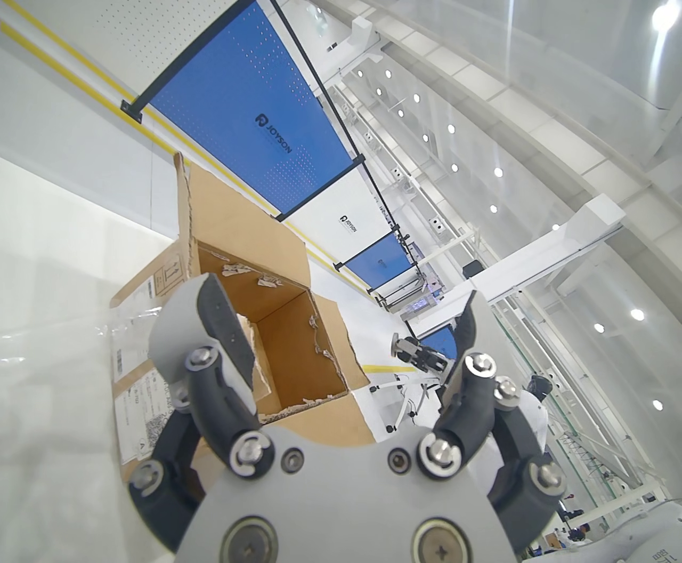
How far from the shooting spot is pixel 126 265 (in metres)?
0.40

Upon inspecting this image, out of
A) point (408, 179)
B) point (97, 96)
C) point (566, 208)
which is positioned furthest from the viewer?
point (408, 179)

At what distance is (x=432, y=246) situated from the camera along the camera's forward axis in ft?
27.89

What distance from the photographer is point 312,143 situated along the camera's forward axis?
2240 mm

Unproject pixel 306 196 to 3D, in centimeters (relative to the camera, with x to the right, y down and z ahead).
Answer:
(-43.8, -89.3, 268.4)

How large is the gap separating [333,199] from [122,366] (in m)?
2.77

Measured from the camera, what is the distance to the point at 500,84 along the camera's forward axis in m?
7.05

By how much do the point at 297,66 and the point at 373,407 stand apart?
2.90 meters

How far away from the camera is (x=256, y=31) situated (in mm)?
1483

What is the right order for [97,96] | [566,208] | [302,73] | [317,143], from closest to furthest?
[97,96], [302,73], [317,143], [566,208]

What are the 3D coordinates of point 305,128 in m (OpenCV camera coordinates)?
(-0.359, -1.280, 2.102)

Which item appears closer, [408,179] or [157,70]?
[157,70]

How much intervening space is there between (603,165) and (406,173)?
17.180 feet

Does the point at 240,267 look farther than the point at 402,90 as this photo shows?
No

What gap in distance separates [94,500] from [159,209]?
150.9cm

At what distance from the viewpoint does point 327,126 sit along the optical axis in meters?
2.16

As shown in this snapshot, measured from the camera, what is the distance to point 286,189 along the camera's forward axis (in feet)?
8.28

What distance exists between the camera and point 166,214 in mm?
1382

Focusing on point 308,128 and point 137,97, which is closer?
point 137,97

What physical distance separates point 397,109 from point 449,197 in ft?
12.39

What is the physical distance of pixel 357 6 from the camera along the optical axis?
8461 mm

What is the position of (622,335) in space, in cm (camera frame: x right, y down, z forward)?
(797.6, 158.8, 678.8)

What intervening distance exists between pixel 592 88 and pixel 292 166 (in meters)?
8.12
